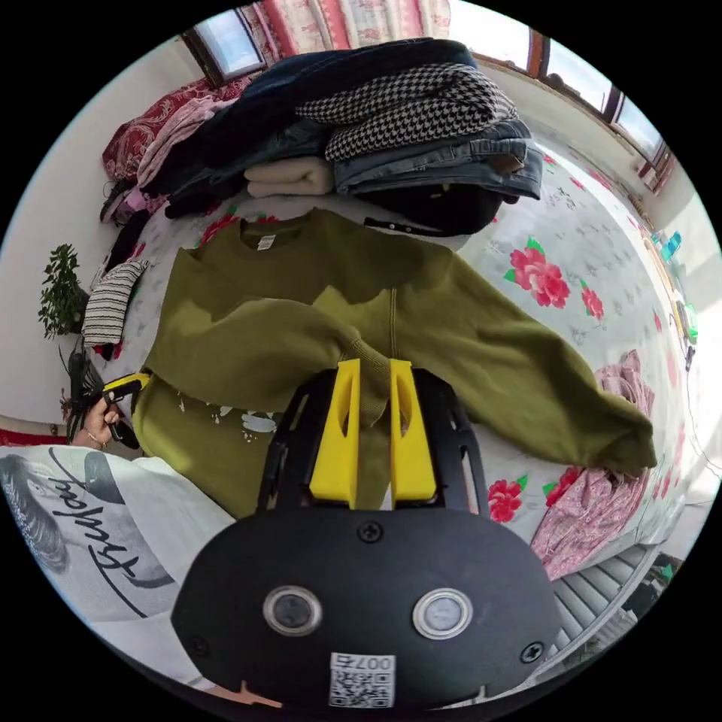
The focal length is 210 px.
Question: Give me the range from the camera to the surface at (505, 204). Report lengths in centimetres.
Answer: About 30.0 centimetres from the camera.

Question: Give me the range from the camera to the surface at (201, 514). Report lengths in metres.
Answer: Roughly 0.251 metres from the viewpoint.

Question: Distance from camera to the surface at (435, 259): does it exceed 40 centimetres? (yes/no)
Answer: No.

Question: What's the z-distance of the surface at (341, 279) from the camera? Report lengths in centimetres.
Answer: I'd estimate 28.9 centimetres.

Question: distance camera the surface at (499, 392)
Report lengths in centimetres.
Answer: Roughly 22.5 centimetres from the viewpoint.

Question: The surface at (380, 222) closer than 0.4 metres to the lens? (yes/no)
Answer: Yes.

